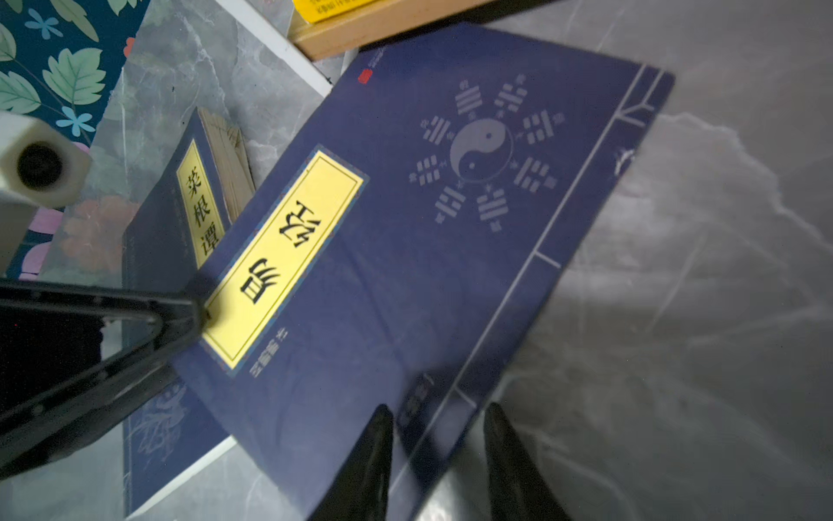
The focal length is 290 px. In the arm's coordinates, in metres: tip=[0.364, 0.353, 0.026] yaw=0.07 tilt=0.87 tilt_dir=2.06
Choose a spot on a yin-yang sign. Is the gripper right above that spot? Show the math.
Yin-yang sign: pixel (495, 161)
Where the gripper would land: (433, 418)
Error right in the image ~ 0.026 m
Error up in the image ~ 0.082 m
Image right, in the arm's axes = (cos(yaw), sin(yaw)) = (cos(0.07), sin(0.07)) = (0.998, 0.070)
Image up, in the arm's axes = (-sin(yaw), cos(yaw)) = (-0.070, 0.998)
Move = error right * image right + error up * image up = 0.026 * (0.998, 0.070) + 0.082 * (-0.070, 0.998) = (0.020, 0.084) m
New position = tip + move = (0.364, 0.353) + (0.020, 0.084) = (0.384, 0.437) m
Distance to move = sqrt(0.020**2 + 0.084**2) = 0.086 m
Lined up (within 0.02 m)? 0.086 >= 0.02, so no
